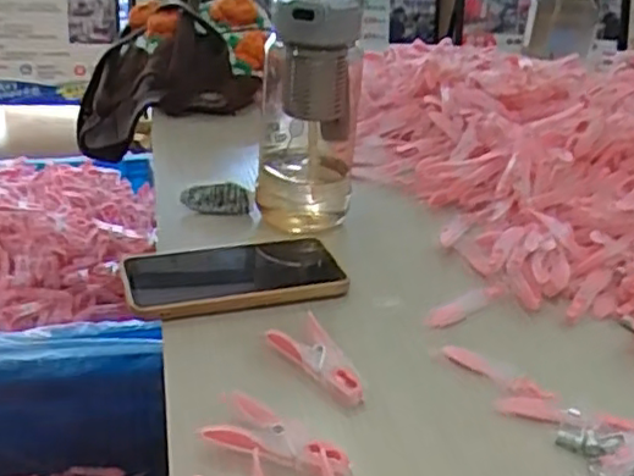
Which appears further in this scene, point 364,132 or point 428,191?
point 364,132

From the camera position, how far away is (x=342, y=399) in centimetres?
44.5

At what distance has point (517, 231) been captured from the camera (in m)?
0.62

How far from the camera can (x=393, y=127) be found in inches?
32.40

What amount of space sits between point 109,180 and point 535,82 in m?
0.88

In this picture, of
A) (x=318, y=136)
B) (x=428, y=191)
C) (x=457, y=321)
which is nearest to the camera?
(x=457, y=321)

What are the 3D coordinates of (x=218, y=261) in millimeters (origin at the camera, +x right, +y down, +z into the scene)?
(-78, 19, 593)

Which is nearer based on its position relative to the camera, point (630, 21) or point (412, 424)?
point (412, 424)

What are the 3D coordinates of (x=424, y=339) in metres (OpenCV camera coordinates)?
(0.072, 0.068, 0.505)

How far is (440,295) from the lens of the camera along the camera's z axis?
1.826 feet

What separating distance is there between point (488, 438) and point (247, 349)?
0.516ft

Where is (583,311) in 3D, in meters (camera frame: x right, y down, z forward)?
(0.194, 0.054, 0.552)

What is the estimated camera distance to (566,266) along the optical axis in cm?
57.4

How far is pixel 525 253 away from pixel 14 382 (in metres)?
0.71

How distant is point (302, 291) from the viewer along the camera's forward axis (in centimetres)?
53.2

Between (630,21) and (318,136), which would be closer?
(318,136)

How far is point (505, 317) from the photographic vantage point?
53.9cm

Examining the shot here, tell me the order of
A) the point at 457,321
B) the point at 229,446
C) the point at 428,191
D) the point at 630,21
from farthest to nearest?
the point at 630,21 → the point at 428,191 → the point at 457,321 → the point at 229,446

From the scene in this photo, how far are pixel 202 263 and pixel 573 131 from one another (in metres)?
0.40

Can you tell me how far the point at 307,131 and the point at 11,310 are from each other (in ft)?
2.19

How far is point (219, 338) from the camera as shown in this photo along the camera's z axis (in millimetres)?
499

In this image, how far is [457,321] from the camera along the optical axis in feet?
1.73

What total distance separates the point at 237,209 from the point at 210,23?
1.278 ft
